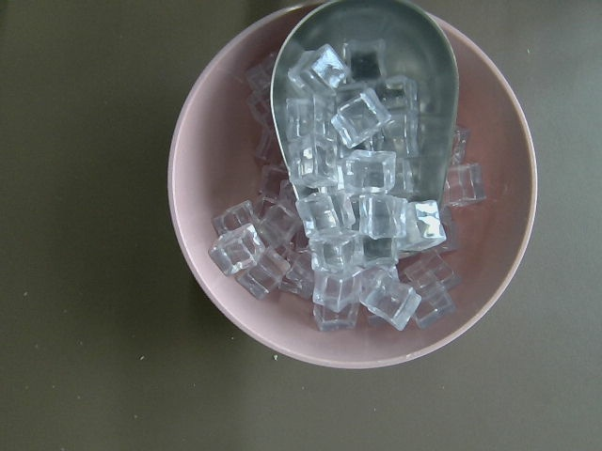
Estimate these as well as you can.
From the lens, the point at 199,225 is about 0.26 metres away.
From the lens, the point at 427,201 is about 0.24 metres away.
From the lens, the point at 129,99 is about 0.33 metres away.
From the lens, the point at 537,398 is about 0.33 metres away.
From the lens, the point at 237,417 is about 0.33 metres away.
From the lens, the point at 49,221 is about 0.32 metres away.
